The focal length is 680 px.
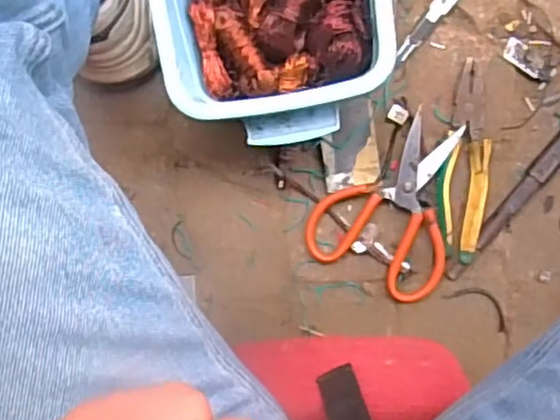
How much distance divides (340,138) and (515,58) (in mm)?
193

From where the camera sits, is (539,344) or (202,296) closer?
(539,344)

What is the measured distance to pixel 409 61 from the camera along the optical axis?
27.42 inches

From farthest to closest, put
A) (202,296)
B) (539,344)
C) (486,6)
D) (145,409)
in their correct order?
(202,296) → (486,6) → (539,344) → (145,409)

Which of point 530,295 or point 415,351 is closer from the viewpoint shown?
point 415,351

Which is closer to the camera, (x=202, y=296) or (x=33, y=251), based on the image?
(x=33, y=251)

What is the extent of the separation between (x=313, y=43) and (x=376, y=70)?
0.081 meters

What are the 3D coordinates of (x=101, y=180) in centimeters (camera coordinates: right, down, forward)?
(-9.3, -1.6, 36.3)

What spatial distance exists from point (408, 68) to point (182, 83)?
0.246 m

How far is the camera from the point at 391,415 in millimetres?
541

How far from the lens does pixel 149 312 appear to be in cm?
37.6

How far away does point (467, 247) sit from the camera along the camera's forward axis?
68.7 cm

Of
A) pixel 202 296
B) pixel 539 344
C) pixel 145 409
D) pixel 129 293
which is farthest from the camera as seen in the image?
pixel 202 296

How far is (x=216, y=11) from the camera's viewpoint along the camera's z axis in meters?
0.616

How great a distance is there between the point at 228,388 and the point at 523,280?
0.407 metres

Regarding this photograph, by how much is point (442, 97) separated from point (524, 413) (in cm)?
38.6

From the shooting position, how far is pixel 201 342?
409 mm

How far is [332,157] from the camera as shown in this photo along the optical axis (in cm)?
70.9

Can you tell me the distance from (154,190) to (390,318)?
28.9 cm

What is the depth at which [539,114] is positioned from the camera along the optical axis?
68.5cm

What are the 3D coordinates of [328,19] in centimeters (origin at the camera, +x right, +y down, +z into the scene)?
(4.3, -16.8, 60.1)

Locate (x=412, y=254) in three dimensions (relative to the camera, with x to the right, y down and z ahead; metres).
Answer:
(0.139, 0.047, 0.708)

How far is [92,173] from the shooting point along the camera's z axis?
1.176ft
